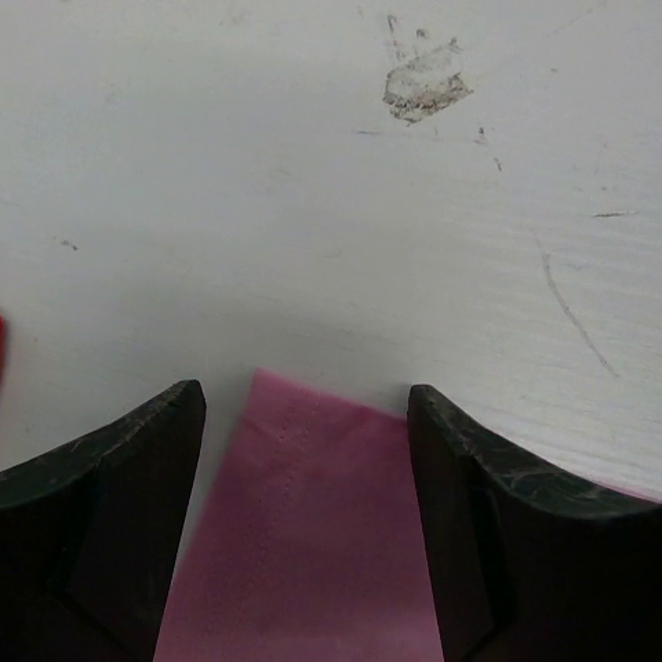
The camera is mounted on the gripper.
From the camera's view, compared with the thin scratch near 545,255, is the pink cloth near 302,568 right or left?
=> Left.
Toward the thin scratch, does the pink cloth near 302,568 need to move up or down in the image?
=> Up.
